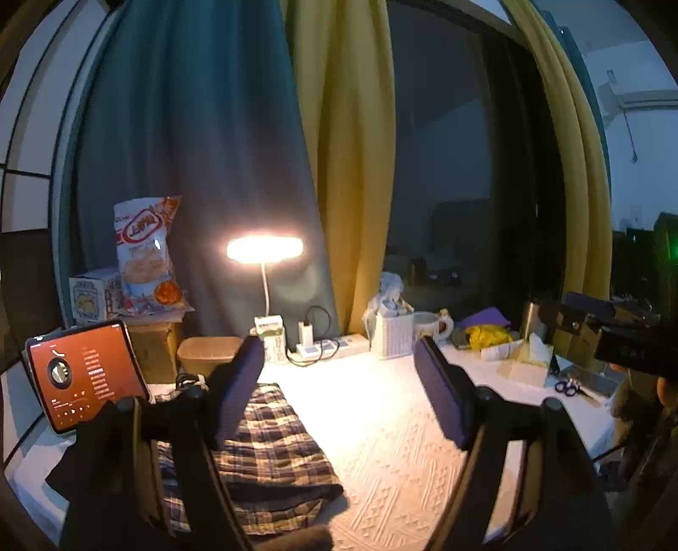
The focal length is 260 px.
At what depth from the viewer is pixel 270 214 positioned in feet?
1.773

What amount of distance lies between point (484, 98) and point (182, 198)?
131.1cm

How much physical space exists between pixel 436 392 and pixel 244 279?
56.9 cm

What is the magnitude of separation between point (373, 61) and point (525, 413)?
668 millimetres

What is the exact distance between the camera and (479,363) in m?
0.566

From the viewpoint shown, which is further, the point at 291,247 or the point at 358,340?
the point at 358,340

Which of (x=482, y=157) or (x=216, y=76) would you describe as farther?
(x=482, y=157)

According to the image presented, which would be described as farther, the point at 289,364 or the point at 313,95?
the point at 289,364

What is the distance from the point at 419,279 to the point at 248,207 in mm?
713

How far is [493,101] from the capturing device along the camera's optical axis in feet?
2.990

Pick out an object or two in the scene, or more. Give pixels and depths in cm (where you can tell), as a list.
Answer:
- plaid pants (271, 458): 30.0 cm
- white textured tablecloth (382, 445): 35.7 cm
- power strip (331, 346): 66.8 cm
- lit desk lamp (265, 250): 50.6 cm
- tablet (85, 373)

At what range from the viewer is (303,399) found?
1.588ft

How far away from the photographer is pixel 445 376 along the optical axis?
84mm

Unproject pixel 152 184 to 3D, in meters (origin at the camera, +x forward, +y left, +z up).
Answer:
(0.482, 0.437, 0.210)

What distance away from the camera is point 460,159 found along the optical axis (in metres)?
0.938

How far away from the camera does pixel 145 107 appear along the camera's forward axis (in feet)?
1.327

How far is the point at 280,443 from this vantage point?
329 mm

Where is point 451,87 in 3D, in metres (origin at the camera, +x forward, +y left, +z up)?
(0.853, -0.510, 0.815)
